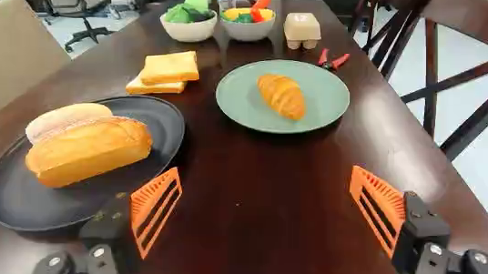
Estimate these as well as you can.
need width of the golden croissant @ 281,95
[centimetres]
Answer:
I'd say 6.4 cm.
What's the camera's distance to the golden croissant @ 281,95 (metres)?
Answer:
It's 0.381 m away.
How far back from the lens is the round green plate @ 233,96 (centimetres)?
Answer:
Somewhere near 42.9 cm.
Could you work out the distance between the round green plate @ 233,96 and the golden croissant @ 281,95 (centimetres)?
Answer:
It comes to 10.4 cm.
